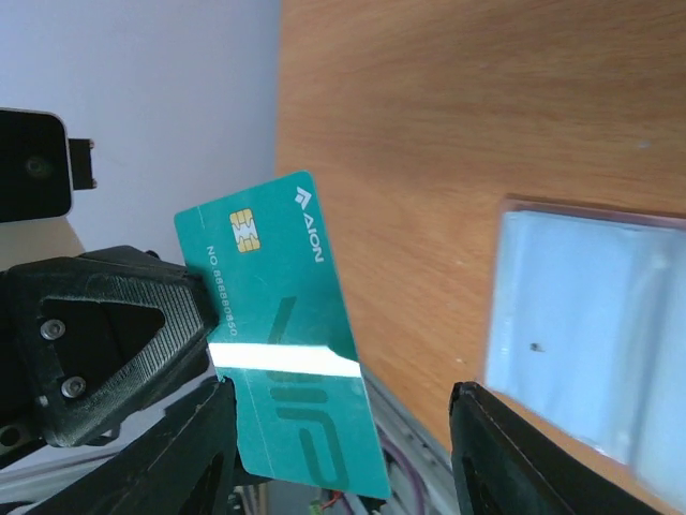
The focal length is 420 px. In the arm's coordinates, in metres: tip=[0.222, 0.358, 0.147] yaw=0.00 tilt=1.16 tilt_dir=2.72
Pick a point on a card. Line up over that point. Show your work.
Card: at (255, 241)
Going straight down, the gripper lands at: (663, 340)
Error right in the image ≈ -0.029 m
Error up in the image ≈ 0.036 m
Image right, in the arm's axes = (cos(yaw), sin(yaw)) = (cos(0.00), sin(0.00)) = (1.000, 0.000)
Image up, in the arm's axes = (-sin(yaw), cos(yaw)) = (0.000, 1.000)
Move = error right × image right + error up × image up = -0.029 × (1.000, 0.000) + 0.036 × (0.000, 1.000) = (-0.029, 0.036) m
Goal = tip + move = (0.222, 0.358) + (-0.029, 0.036) = (0.193, 0.394) m
Length of the move = √((-0.029)² + 0.036²) = 0.046 m
Lined up to begin with (within 0.02 m)? 0.046 ≥ 0.02, so no
